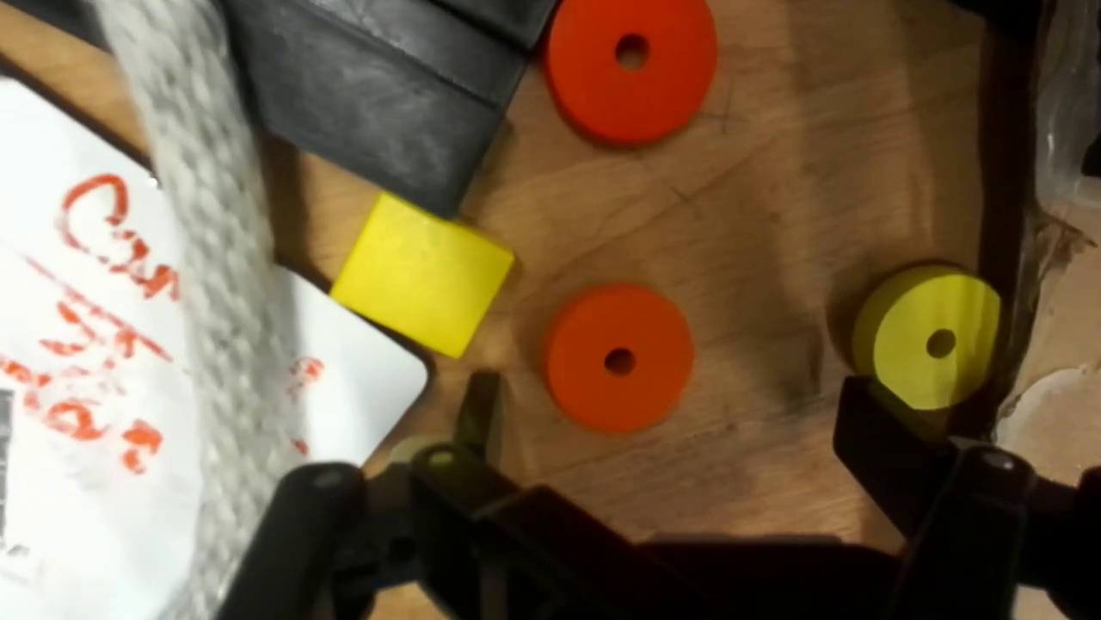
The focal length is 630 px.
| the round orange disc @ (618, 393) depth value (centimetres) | 15.0 |
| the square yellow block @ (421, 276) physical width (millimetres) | 32 |
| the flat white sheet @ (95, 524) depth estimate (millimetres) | 149 |
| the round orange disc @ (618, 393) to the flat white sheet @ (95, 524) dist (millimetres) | 128 |
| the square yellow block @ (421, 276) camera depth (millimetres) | 137 |
